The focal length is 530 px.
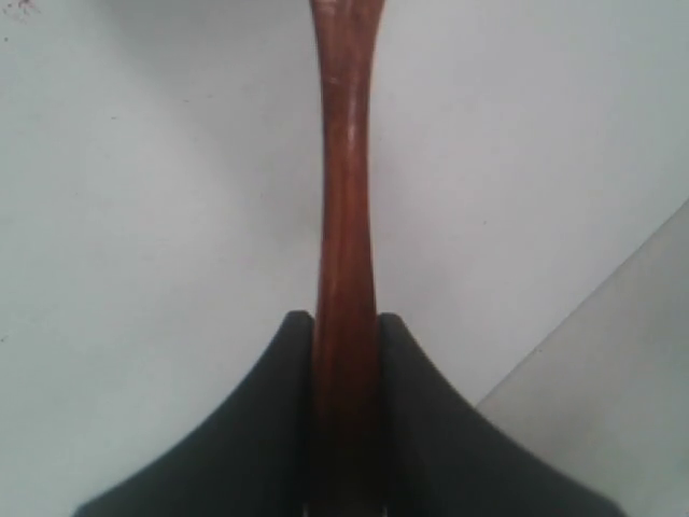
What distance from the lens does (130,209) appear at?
217 millimetres

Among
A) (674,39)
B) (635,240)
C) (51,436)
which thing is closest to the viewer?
(51,436)

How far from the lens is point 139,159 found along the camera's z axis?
0.692ft

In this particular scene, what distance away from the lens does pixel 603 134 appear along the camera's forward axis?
0.38m

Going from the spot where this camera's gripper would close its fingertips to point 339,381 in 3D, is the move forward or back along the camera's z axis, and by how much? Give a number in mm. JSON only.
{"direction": "back", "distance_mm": 28}

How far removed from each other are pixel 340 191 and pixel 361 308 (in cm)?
2.1

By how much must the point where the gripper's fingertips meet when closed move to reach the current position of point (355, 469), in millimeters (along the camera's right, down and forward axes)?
(3, 8, -29)

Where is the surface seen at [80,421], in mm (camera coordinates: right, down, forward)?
(-118, 85, 241)

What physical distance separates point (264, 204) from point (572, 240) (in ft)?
0.89

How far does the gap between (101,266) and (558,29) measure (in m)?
0.28

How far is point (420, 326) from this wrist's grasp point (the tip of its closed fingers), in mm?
239

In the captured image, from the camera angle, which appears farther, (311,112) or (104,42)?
(311,112)

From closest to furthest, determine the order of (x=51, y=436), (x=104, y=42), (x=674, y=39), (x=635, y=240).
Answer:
(x=104, y=42) → (x=51, y=436) → (x=674, y=39) → (x=635, y=240)

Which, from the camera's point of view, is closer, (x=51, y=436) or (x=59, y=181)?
(x=59, y=181)

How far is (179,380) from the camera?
26.2cm

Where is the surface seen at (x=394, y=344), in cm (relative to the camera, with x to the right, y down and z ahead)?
(1.0, 2.1, 10.2)

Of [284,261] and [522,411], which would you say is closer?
[284,261]

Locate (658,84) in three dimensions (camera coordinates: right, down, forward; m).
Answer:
(0.234, -0.110, 0.397)

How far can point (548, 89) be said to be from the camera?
1.087ft

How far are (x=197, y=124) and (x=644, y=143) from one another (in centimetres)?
35.7

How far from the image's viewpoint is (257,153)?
238mm

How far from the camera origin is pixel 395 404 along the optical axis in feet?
0.28

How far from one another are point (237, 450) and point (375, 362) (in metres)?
0.03

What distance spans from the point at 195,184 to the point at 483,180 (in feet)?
0.60

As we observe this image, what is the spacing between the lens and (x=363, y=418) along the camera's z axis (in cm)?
9.2

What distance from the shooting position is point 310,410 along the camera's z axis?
0.324ft

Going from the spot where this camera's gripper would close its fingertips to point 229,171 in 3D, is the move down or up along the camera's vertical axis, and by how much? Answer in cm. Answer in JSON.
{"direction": "up", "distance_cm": 5.9}
